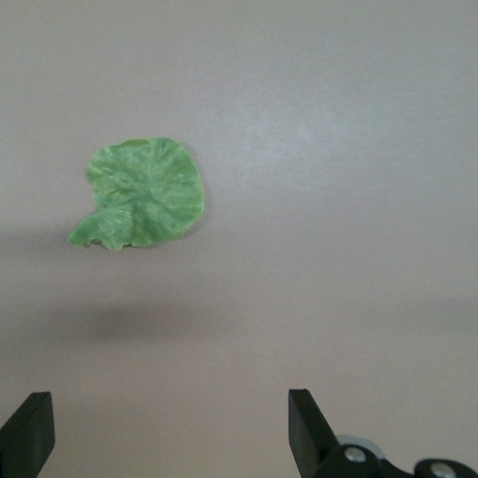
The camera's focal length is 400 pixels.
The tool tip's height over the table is 24 centimetres.
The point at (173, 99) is 0 centimetres above the table.
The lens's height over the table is 39 centimetres.
